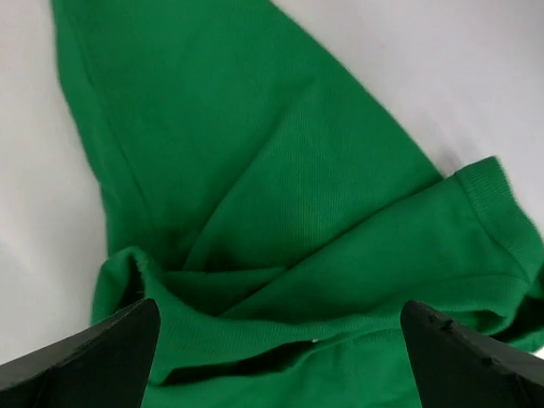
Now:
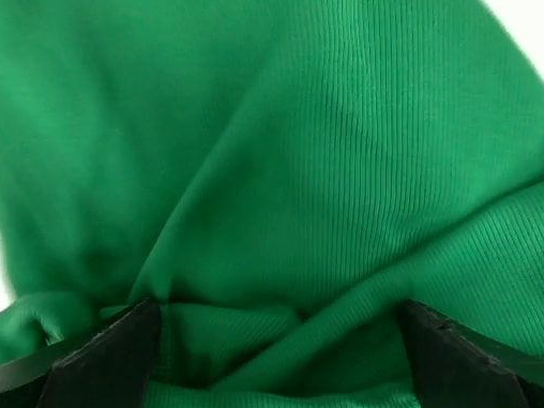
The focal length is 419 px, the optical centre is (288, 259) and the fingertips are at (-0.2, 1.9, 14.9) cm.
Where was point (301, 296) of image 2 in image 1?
[289, 254]
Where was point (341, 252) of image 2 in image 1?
[315, 226]
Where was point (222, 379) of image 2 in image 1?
[238, 303]
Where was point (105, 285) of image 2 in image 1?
[175, 253]
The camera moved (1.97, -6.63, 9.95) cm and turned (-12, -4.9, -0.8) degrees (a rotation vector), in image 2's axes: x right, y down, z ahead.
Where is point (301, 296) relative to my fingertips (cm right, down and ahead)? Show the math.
Same point in image 1: (289, 254)
Lens distortion: small
Without the rotation = (289, 254) rotated by (12, 4.9, 0.8) degrees = (326, 165)
Shift in y = 165 - 296 = -131 px
Pixels from centre = 165 - 259 = -94 px
Depth = (focal length × move down - pixels from centre × move ahead) / shift = (419 × (-6.63) - (-94) × 9.95) / (-131) = (-2777.97 - (-935.3)) / (-131) = -1842.67 / (-131) = 14.1 cm
Right of the camera = (x - centre x) × depth / focal length = (301 - 288) × 14.1 / 419 = 0.4 cm
Down from the camera = (y - centre y) × depth / focal length = (296 - 259) × 14.1 / 419 = 1.2 cm
From the fingertips = (right, down, depth) - fingertips = (0.4, 1.2, 14.1) - (-0.2, 1.9, 14.9) = (0.6, -0.7, -0.8) cm
Between the fingers? maybe
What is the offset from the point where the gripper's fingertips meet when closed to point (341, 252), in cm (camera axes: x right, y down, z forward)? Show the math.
Same point in image 1: (315, 226)
Lens distortion: small
Without the rotation = (315, 226) rotated by (12, 4.9, 0.8) degrees = (354, 135)
Shift in y = 135 - 252 = -117 px
Pixels from centre = 135 - 259 = -124 px
Depth = (focal length × move down - pixels from centre × move ahead) / shift = (419 × (-6.63) - (-124) × 9.95) / (-117) = (-2777.97 - (-1233.8)) / (-117) = -1544.17 / (-117) = 13.2 cm
Right of the camera = (x - centre x) × depth / focal length = (341 - 288) × 13.2 / 419 = 1.7 cm
Down from the camera = (y - centre y) × depth / focal length = (252 - 259) × 13.2 / 419 = -0.2 cm
From the fingertips = (right, down, depth) - fingertips = (1.7, -0.2, 13.2) - (-0.2, 1.9, 14.9) = (1.9, -2.1, -1.7) cm
Between the fingers? no
